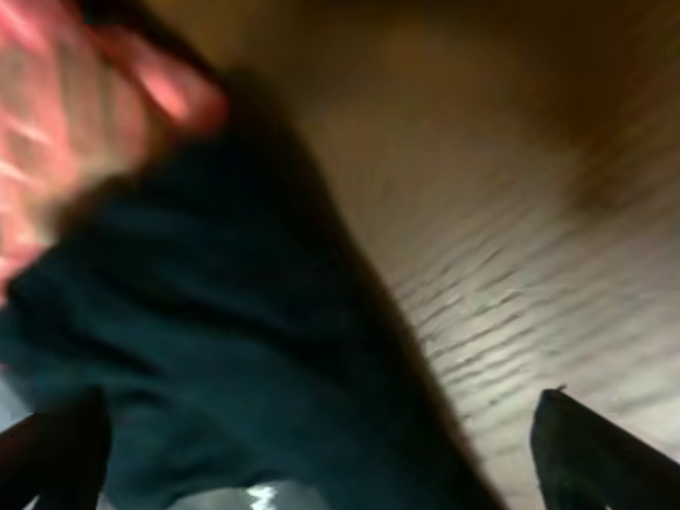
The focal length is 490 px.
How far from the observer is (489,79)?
4.58 inches

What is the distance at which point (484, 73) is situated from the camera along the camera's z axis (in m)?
0.116

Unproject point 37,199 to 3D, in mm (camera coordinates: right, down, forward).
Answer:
(-85, -16, 134)

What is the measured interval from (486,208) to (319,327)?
0.057m

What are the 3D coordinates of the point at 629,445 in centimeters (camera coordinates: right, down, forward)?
(4.1, 2.7, 7.2)

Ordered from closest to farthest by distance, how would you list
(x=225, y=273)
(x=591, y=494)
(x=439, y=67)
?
(x=591, y=494) → (x=439, y=67) → (x=225, y=273)

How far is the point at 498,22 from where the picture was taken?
11.1 cm

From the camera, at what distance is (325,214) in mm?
145

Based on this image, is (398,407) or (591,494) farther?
(398,407)

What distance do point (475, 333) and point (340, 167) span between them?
6.0 centimetres

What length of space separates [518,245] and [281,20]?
0.086m

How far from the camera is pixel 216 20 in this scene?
0.447 feet

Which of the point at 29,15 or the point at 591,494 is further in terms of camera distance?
the point at 29,15

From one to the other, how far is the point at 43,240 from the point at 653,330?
16.3 cm

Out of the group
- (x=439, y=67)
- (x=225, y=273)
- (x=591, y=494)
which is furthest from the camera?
(x=225, y=273)

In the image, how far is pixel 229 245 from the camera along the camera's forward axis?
0.139 meters

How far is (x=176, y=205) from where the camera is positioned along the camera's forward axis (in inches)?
5.33

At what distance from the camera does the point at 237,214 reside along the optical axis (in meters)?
0.138

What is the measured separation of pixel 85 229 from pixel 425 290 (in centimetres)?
9.8

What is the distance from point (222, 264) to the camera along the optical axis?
0.457ft

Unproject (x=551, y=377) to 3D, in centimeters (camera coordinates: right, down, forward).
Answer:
(5.8, 3.3, 13.7)

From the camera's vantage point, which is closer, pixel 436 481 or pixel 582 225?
pixel 582 225

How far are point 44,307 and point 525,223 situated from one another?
13.4cm
